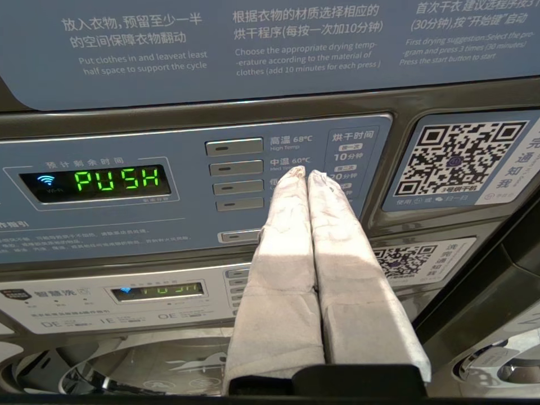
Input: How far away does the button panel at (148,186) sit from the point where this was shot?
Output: 19.8 centimetres, roughly.
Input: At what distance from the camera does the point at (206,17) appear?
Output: 13.4 centimetres, roughly.
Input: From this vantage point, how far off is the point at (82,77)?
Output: About 14.5 centimetres.
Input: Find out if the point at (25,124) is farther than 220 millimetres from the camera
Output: no
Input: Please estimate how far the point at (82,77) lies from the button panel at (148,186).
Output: Roughly 6.7 centimetres in a straight line.
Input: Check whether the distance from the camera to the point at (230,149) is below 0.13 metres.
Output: no
